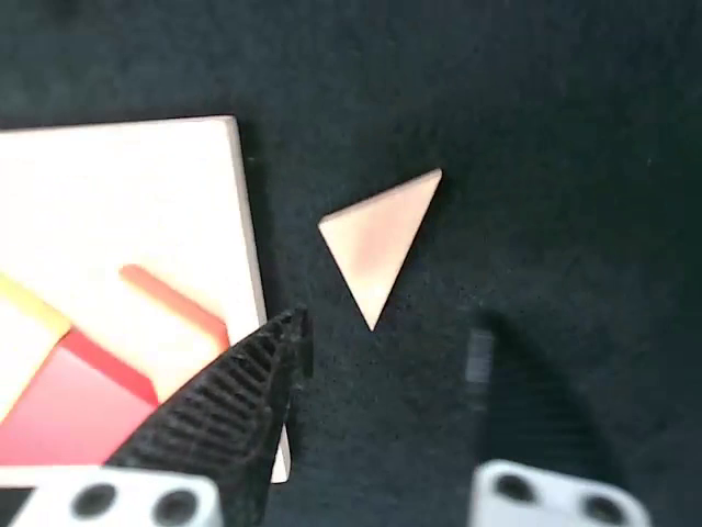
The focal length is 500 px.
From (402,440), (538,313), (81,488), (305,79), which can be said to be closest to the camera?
(81,488)

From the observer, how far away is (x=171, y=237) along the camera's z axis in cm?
13.9

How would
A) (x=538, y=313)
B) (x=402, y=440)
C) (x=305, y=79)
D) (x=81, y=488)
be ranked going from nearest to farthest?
1. (x=81, y=488)
2. (x=305, y=79)
3. (x=538, y=313)
4. (x=402, y=440)

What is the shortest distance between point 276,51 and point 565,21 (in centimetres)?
6.7

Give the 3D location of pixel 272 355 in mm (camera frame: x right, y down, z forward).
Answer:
(-16, 21, 108)

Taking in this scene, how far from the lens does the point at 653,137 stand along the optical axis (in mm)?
123

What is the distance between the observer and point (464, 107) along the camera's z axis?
12.2 centimetres

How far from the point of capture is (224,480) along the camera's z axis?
78 millimetres

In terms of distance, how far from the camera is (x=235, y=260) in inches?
5.27

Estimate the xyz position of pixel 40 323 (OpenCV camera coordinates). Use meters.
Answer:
(-0.091, 0.020, 0.150)

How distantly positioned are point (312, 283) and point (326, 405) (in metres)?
0.04

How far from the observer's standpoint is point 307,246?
0.457 ft

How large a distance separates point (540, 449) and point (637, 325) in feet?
0.27

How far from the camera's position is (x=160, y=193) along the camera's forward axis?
13.4cm

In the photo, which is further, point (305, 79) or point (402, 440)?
point (402, 440)

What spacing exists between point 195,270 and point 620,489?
4.41 inches

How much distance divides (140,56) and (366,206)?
0.218 ft

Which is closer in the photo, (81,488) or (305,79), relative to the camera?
(81,488)

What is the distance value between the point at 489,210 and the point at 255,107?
0.07 m

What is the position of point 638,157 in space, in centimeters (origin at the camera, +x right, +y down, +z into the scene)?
(7.3, -2.5, 12.5)

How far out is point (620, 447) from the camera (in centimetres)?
16.3

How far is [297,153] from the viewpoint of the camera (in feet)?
0.42
